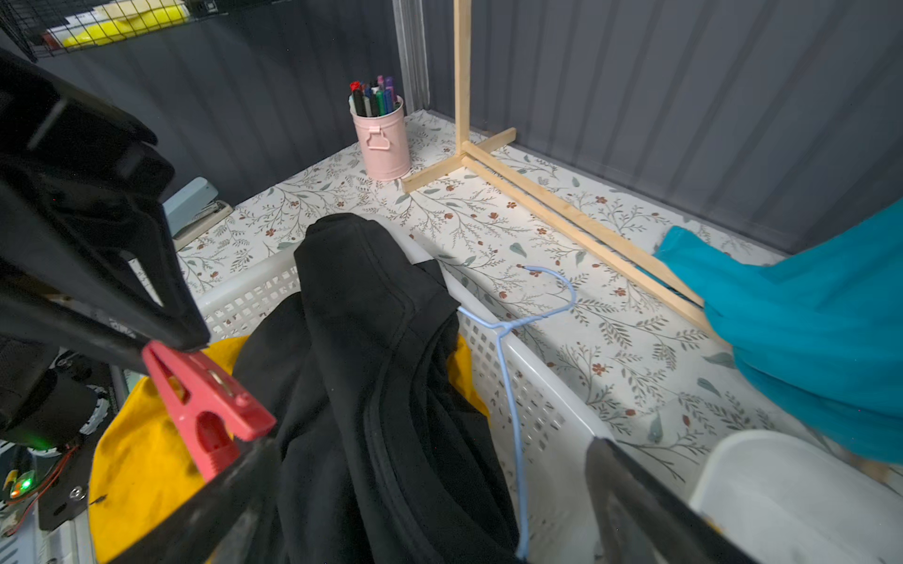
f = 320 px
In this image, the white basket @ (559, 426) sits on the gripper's right.
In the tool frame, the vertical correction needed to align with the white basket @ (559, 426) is 0.113 meters down.
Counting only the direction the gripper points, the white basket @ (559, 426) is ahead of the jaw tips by 0.105 meters.
